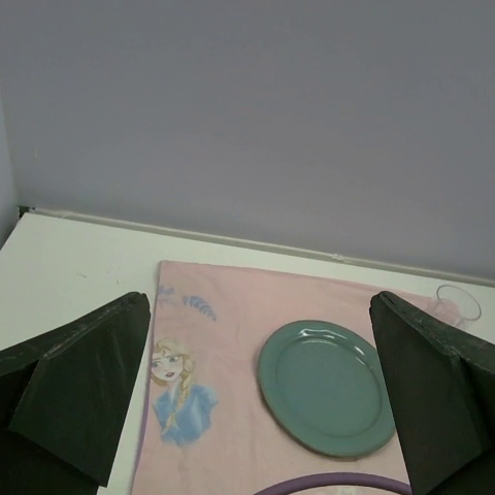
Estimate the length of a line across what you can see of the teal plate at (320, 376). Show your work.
True size ≈ 21.2 cm
Edge pixels: (306, 321), (340, 457)
Apparent size = √((340 − 306)² + (457 − 321)²) = 140 px
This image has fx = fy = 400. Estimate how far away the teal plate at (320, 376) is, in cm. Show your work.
Distance from the camera = focal length × true size ÷ apparent size = 400 × 21.2 ÷ 140 = 60.6 cm
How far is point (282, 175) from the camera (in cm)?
73.7
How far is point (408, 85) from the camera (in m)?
0.64
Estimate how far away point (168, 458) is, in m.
0.46
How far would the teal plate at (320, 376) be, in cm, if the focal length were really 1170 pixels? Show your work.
Distance from the camera = focal length × true size ÷ apparent size = 1170 × 21.2 ÷ 140 = 177.2 cm
